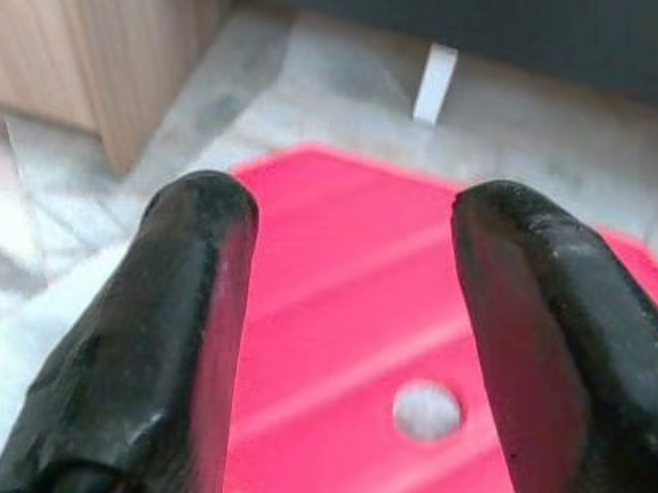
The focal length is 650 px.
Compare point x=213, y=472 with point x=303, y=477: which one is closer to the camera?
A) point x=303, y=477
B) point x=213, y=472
B) point x=213, y=472
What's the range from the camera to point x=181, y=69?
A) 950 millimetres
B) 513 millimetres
A) 950 millimetres
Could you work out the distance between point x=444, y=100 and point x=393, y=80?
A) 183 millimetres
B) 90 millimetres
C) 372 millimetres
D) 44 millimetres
B) 90 millimetres
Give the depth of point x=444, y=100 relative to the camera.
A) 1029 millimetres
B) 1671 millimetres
A) 1029 millimetres
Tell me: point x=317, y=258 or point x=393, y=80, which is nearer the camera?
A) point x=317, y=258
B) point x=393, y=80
A) point x=317, y=258
